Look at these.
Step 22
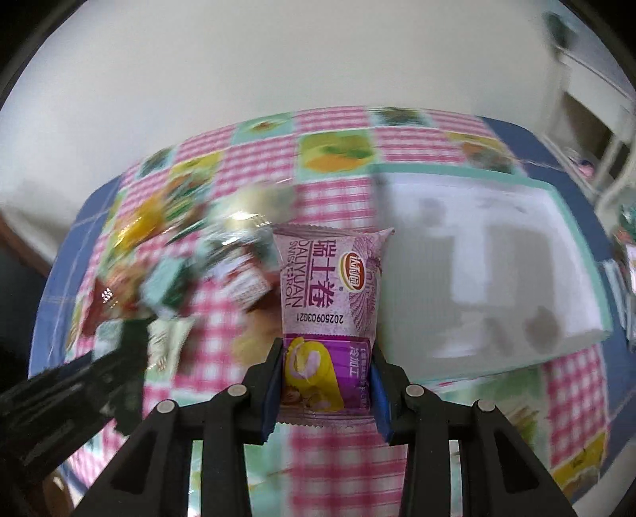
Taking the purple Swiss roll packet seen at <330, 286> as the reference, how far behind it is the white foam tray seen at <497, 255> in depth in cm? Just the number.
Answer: 11.4
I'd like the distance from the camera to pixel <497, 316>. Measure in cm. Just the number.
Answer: 18.8
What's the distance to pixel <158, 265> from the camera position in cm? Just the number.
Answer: 23.7
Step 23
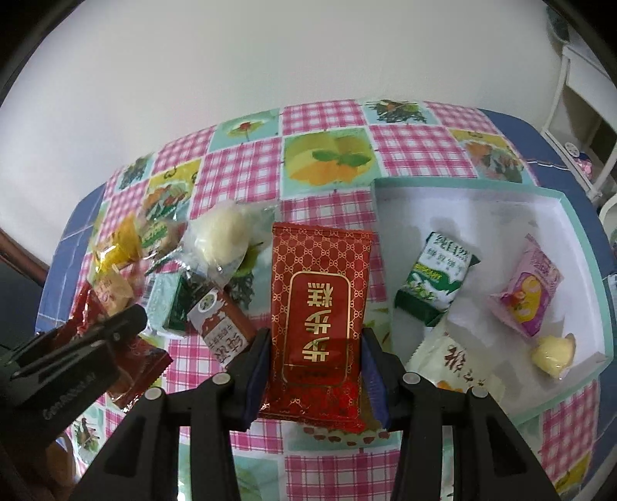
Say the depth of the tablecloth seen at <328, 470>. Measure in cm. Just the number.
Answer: 13.8
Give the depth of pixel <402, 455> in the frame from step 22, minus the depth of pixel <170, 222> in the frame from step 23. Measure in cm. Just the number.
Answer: -10.7
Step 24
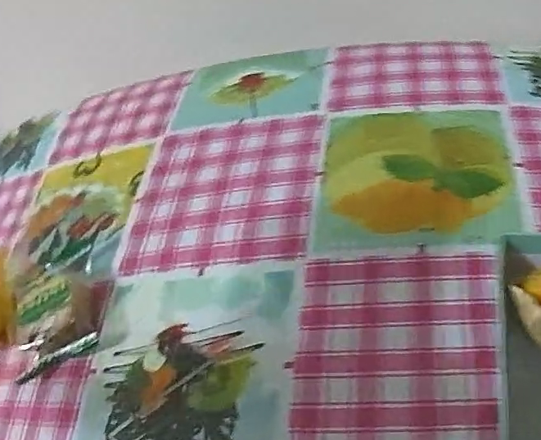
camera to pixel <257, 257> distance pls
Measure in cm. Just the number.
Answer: 28.1
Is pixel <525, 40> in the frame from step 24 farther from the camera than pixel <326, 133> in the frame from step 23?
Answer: yes
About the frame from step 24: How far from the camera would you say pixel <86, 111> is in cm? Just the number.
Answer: 45.3
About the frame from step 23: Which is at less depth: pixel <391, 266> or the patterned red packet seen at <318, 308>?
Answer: patterned red packet seen at <318, 308>
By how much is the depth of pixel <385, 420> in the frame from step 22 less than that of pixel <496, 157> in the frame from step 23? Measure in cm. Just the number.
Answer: 16.7
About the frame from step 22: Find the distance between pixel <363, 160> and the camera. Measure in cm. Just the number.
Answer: 30.2
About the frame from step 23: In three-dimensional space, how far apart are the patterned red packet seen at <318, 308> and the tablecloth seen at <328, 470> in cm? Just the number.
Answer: 14.0
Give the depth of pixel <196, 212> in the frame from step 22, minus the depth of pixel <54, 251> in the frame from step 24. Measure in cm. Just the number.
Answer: -6.0
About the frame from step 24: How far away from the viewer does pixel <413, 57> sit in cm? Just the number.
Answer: 37.1
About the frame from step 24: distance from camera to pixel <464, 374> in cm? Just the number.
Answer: 20.1
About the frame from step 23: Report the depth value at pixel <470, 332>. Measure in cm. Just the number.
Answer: 16.4
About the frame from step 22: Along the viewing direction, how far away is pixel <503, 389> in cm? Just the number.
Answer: 15.7
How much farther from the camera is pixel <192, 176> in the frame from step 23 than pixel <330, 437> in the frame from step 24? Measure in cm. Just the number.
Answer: 10.1
